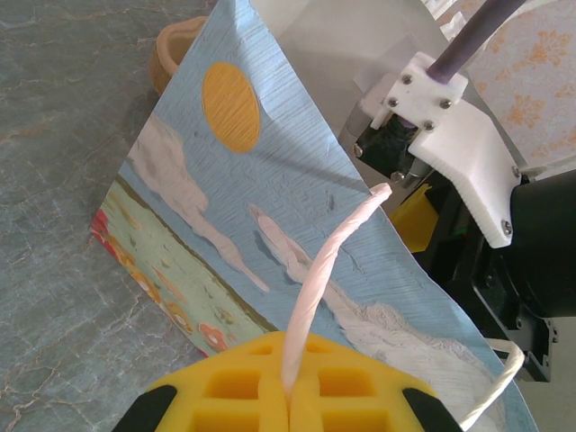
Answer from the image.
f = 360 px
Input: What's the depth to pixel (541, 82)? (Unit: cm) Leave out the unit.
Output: 55.4
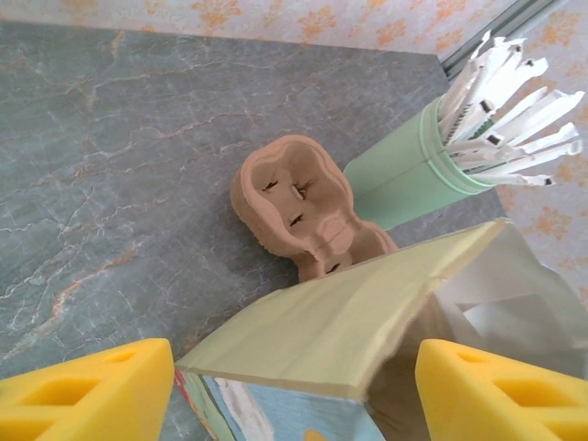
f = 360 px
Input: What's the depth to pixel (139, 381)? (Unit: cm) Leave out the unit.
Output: 7.6
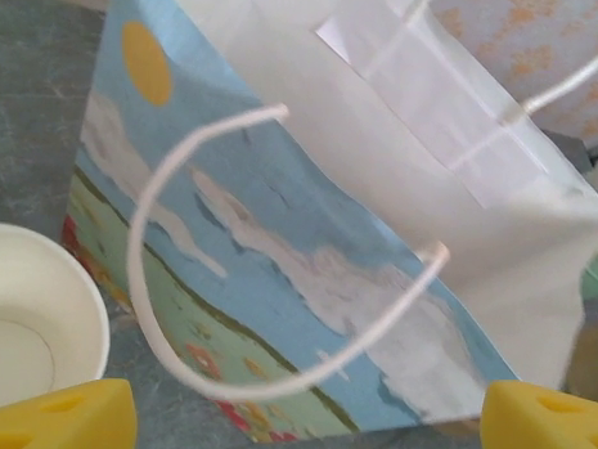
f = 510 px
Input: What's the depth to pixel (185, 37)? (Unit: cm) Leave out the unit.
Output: 16.4
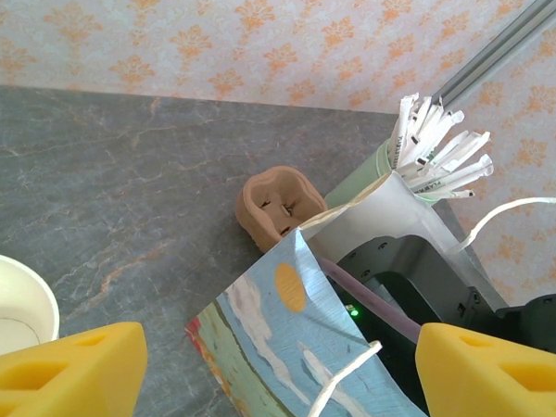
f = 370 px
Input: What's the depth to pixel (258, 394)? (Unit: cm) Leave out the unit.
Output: 31.9
